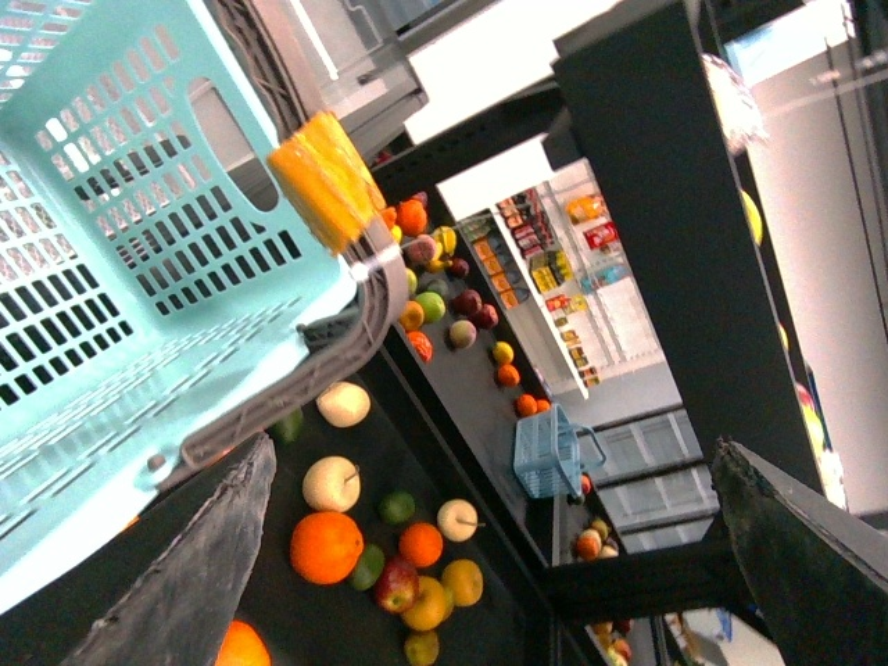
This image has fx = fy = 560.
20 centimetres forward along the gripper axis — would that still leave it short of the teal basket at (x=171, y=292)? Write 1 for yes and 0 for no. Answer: 1
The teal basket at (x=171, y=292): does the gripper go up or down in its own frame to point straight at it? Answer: down
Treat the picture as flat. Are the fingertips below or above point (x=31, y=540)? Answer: above
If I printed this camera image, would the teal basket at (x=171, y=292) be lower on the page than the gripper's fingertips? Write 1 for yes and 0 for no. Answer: 0
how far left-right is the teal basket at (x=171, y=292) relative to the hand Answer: 23.7 centimetres left
